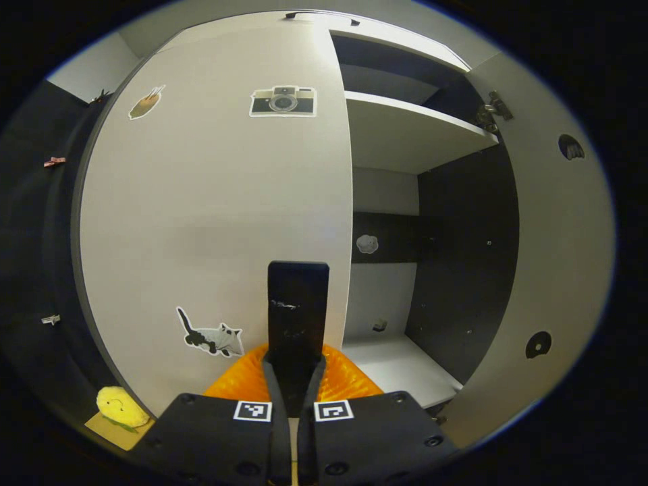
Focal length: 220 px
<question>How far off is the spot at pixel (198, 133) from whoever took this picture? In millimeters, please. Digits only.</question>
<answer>134</answer>
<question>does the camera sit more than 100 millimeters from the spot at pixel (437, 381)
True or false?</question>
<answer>True.</answer>
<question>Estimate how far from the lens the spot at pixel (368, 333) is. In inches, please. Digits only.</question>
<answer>19.1</answer>
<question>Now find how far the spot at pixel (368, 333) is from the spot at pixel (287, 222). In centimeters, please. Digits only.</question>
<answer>45.0</answer>
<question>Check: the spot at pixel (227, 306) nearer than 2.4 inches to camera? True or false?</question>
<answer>False.</answer>
